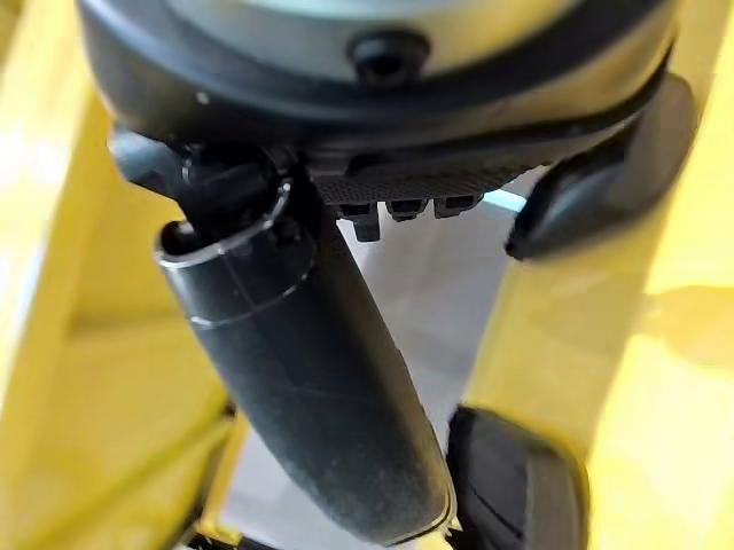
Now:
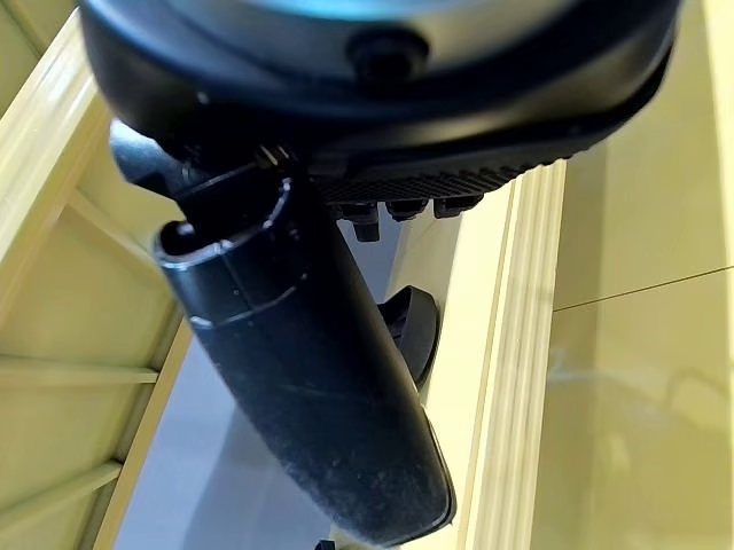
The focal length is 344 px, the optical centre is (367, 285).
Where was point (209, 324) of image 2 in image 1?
on the gripper
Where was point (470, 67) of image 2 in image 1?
on the gripper
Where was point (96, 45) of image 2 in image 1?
on the gripper
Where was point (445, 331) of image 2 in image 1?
[701, 129]
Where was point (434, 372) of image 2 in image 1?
[671, 192]
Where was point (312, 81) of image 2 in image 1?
on the gripper
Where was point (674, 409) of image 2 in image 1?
out of view
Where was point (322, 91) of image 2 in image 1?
on the gripper
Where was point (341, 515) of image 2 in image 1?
on the gripper
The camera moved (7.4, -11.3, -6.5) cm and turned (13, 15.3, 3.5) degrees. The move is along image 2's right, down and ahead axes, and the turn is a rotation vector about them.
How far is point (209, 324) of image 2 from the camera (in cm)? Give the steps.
In image 1: it moves with the camera, so can't triangulate
Estimated depth ≈ 5.7 cm
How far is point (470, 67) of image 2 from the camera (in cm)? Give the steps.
In image 1: it moves with the camera, so can't triangulate
Estimated depth ≈ 4.8 cm
